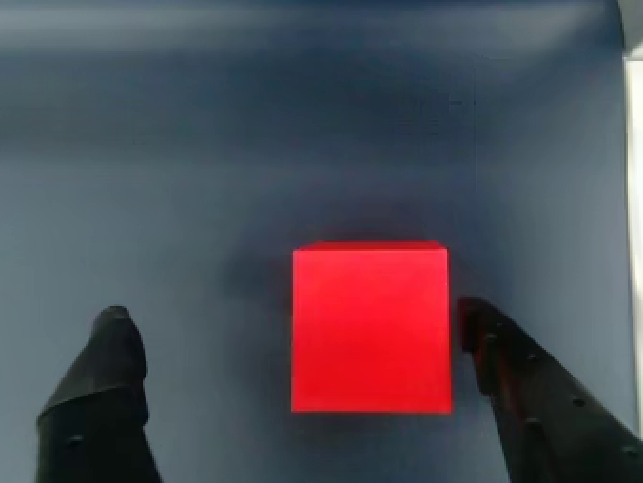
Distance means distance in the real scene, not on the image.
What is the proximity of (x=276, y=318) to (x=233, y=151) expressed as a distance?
0.060 m

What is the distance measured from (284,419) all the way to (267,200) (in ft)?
0.242

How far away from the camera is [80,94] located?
16.8 centimetres

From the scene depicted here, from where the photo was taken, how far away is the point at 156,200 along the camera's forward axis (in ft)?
0.556

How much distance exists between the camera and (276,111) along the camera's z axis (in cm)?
16.2

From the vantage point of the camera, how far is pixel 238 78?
0.162 m

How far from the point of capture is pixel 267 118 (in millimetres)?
162

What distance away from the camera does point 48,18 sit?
16.6cm

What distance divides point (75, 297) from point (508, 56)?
172 millimetres

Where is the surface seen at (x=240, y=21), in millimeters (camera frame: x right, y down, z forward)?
(-29, -77, 159)

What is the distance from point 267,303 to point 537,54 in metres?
0.129

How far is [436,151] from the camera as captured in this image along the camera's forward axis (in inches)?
6.21

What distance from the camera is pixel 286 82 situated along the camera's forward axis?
0.526ft

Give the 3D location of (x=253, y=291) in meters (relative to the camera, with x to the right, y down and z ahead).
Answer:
(-0.022, 0.016, 0.170)
